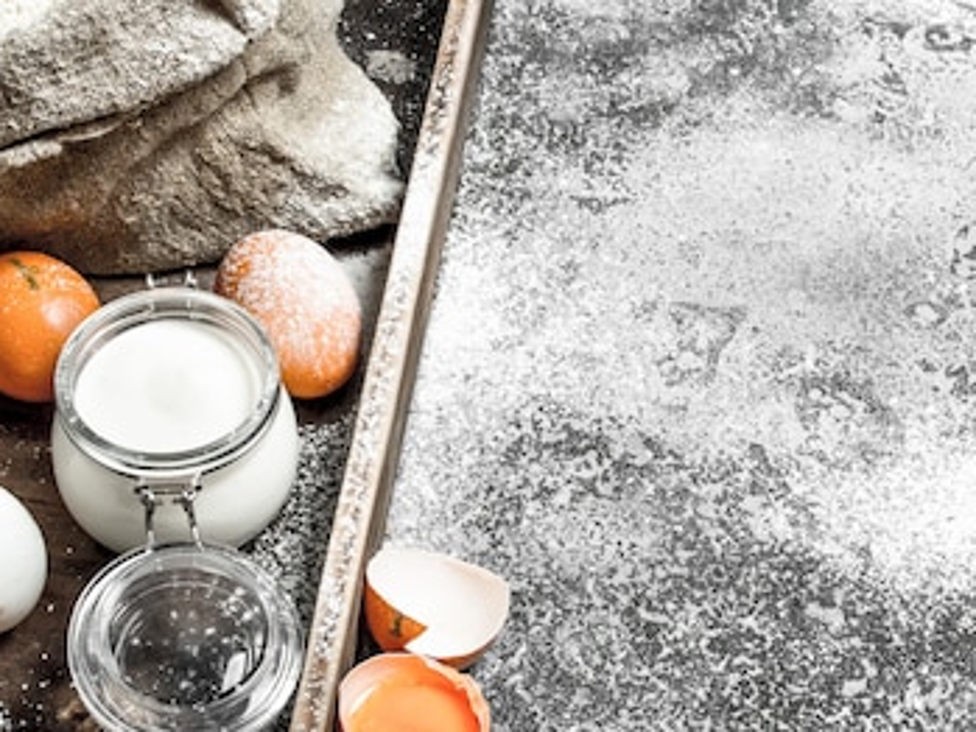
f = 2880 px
From the camera, how far is the glass jar at (174, 521)? A rough figure will do. -> The glass jar at (174, 521) is at a depth of 92 centimetres.
If I'm looking through this camera, how far away is the glass jar lid? A rough figure will do. -> The image puts the glass jar lid at a depth of 92 centimetres.
